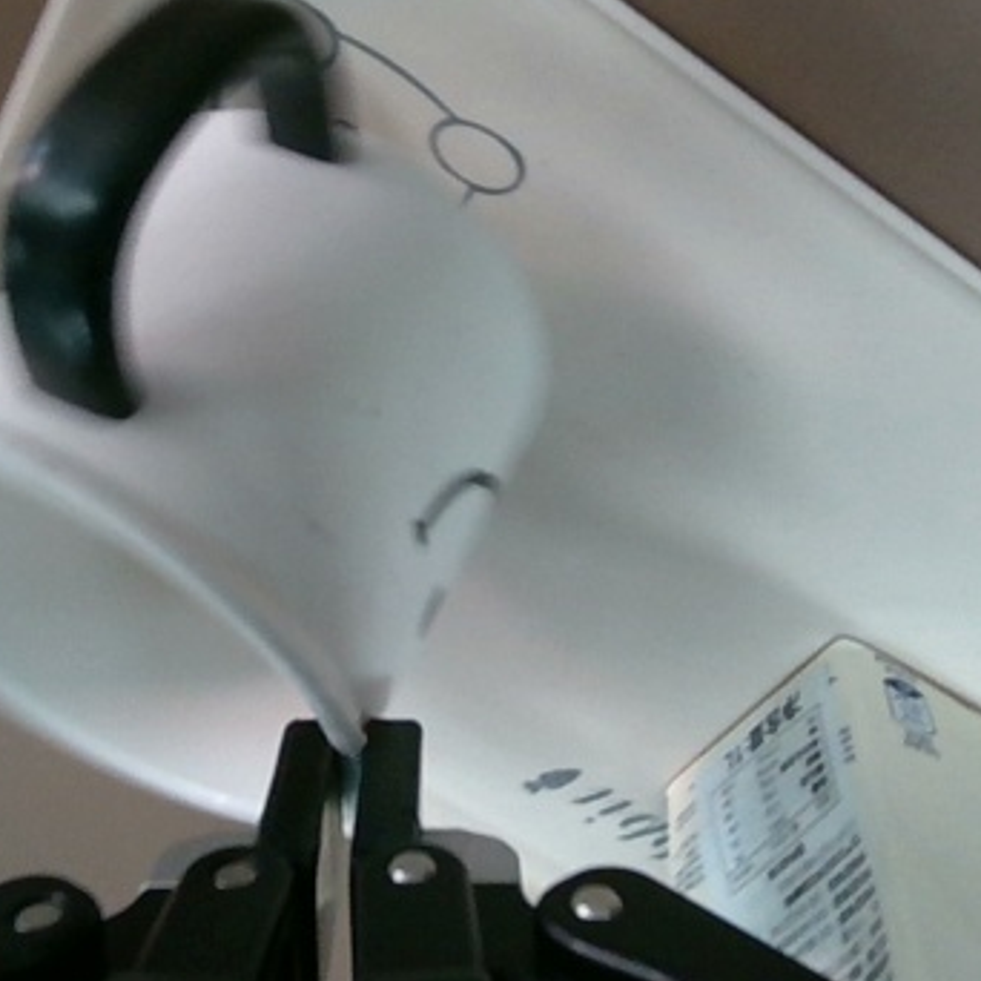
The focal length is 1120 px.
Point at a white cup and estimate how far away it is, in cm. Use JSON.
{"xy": [202, 555], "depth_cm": 12.2}
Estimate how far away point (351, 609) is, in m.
0.134
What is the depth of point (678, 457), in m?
0.242
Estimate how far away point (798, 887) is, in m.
0.229
